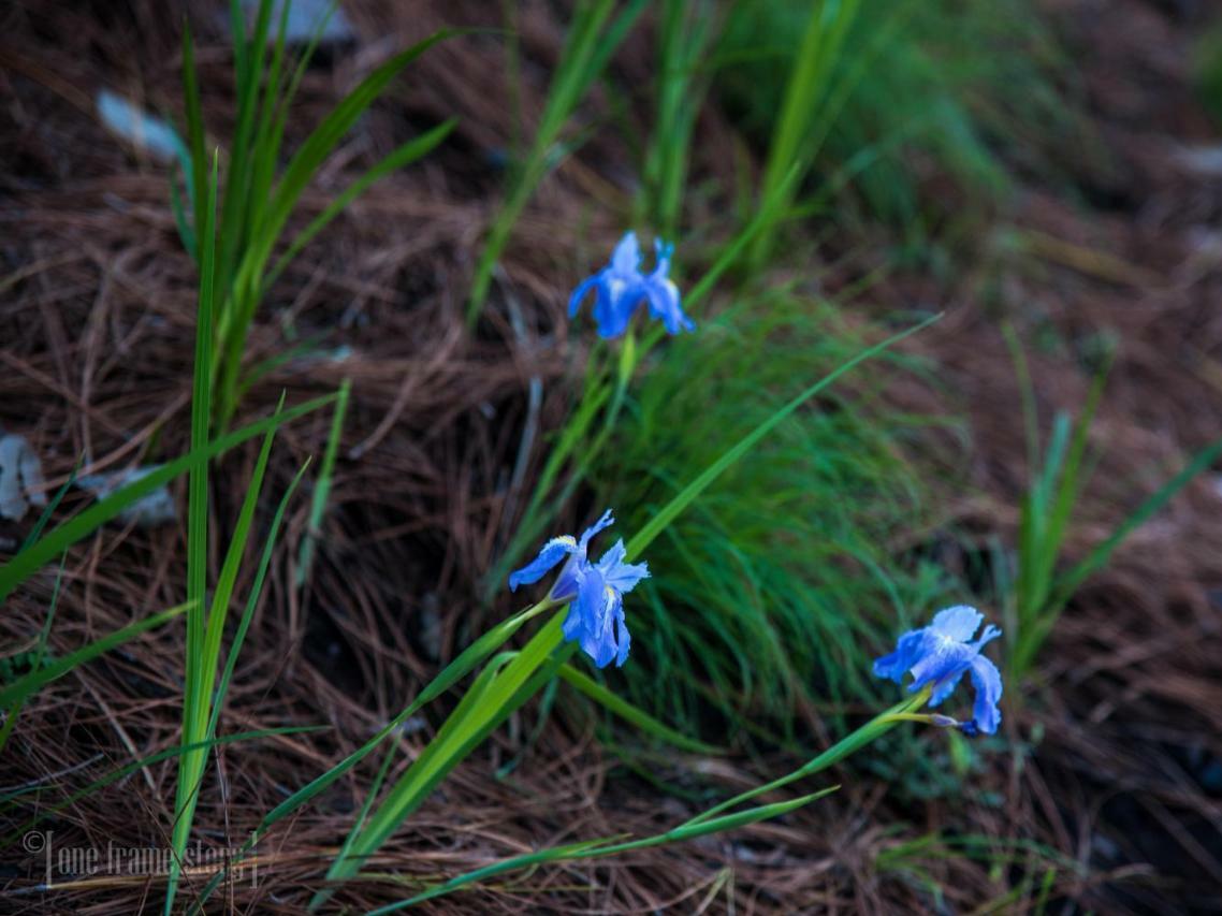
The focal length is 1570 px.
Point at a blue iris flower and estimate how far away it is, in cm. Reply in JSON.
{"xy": [588, 592], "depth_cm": 59.9}
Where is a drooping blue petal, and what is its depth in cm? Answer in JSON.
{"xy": [595, 616], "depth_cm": 59.6}
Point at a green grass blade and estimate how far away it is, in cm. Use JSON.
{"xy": [750, 445], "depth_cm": 62.5}
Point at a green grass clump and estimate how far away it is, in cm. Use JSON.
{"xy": [766, 523], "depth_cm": 84.6}
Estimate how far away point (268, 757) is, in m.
0.72
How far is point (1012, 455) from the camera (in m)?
1.15
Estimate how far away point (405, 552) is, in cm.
85.9
